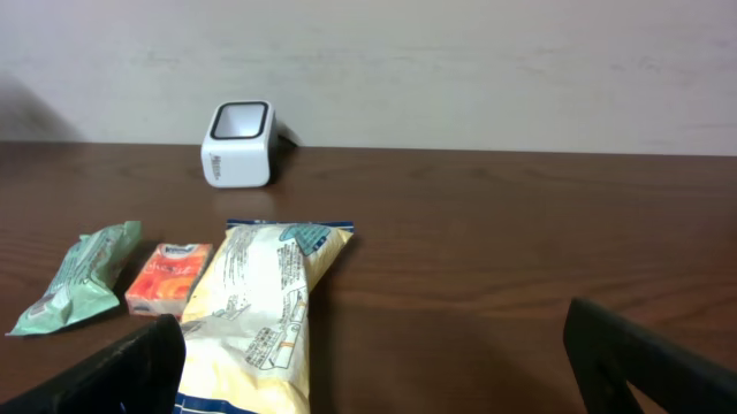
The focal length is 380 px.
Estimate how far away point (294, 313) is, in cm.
24.8
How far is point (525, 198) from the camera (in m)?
0.470
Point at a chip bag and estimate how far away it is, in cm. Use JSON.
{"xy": [244, 317], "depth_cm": 26.2}
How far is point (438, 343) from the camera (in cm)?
28.8
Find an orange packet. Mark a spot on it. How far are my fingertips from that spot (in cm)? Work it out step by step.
Where the fingertips would meet: at (364, 342), depth ~ 9.5 cm
Orange packet: at (175, 266), depth ~ 32.9 cm
Ahead = object depth - fingertip depth = 32.9 - 9.5 = 23.4 cm
Right of the fingertips ~ -16.8 cm
Down from the fingertips ~ 1.9 cm
Straight-line distance = sqrt(ahead**2 + right**2 + down**2) = sqrt(23.4**2 + (-16.8)**2 + 1.9**2) = 28.9 cm
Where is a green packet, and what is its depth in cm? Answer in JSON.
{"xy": [77, 297], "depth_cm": 29.8}
